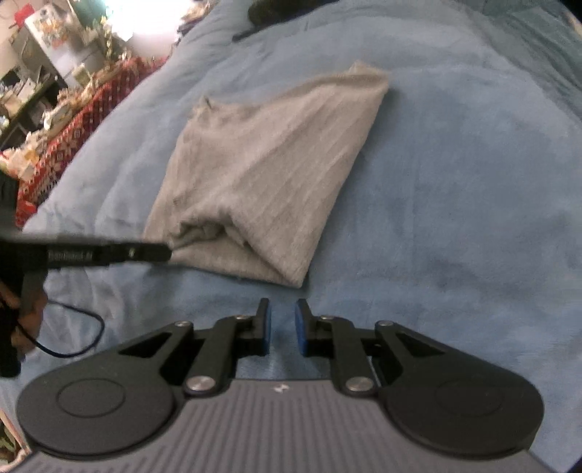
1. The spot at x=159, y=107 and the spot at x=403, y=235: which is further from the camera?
The spot at x=159, y=107.
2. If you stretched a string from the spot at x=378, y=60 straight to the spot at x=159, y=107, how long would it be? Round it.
36 centimeters.
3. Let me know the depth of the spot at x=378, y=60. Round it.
25 centimeters.
